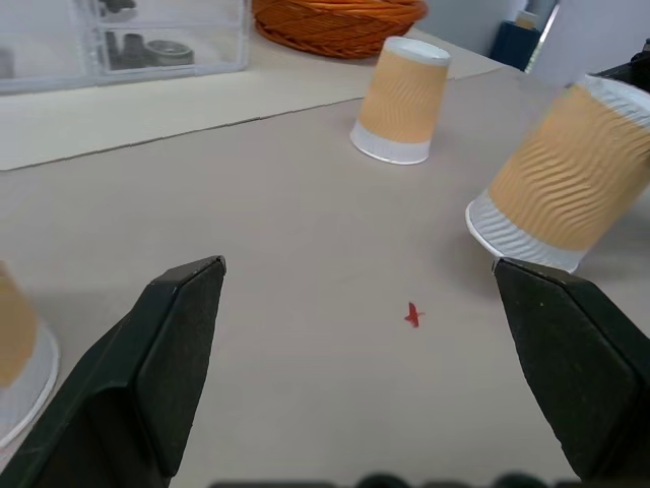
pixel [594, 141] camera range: 18 cm
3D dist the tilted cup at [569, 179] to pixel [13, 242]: 28 cm
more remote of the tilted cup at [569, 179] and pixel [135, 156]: pixel [135, 156]
